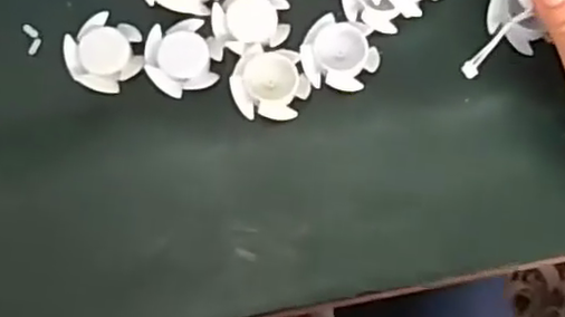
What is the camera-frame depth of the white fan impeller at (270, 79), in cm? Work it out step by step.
Opposite edges: (229, 84), (310, 84)
Physical size across the view ≈ 4.3 cm
Apparent size = 310 - 229 = 81 px
Focal length ≈ 710 px
Depth = focal length × physical size / apparent size = 710 × 4.3 / 81 = 37.7 cm
